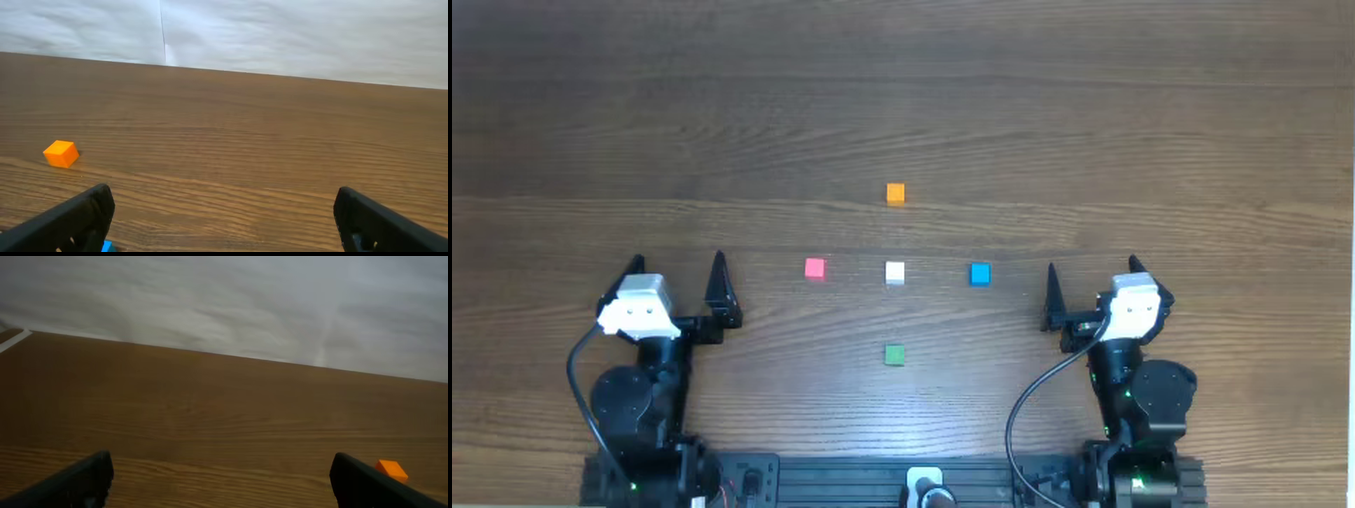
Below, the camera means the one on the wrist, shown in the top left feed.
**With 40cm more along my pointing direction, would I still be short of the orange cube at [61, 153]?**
no

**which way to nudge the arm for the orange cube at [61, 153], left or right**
left

